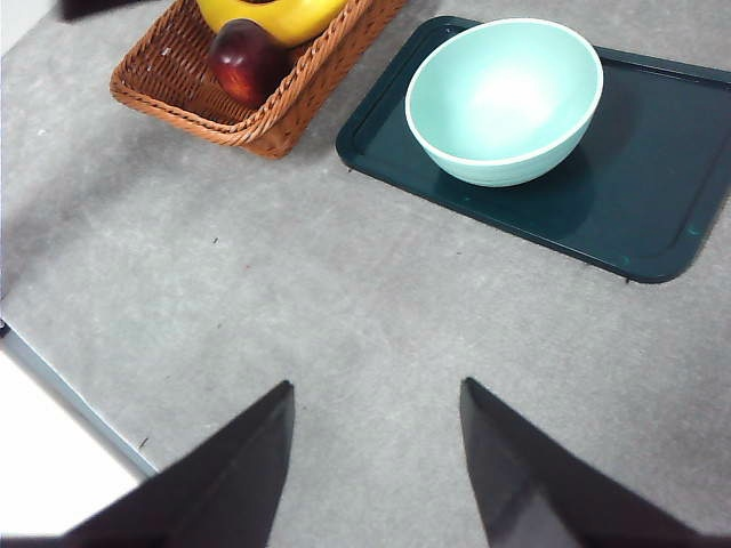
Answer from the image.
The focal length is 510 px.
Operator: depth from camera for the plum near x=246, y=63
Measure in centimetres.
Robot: approximately 40.6 cm
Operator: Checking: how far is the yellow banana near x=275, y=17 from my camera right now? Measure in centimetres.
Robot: approximately 44.4 cm
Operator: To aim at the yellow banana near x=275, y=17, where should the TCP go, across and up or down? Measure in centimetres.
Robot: 8.5 cm to the left, 11.6 cm up
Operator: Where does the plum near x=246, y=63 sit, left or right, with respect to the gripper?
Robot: left
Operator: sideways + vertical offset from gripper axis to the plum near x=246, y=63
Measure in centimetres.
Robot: 10.1 cm to the left, 7.9 cm up
